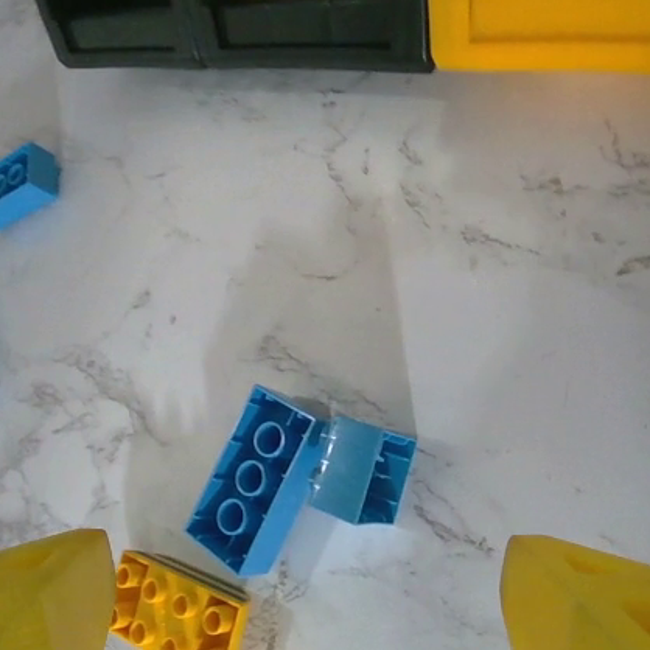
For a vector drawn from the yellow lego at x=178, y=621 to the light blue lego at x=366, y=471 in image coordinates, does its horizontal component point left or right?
Right.
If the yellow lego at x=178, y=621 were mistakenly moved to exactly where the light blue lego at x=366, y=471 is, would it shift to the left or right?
Right.
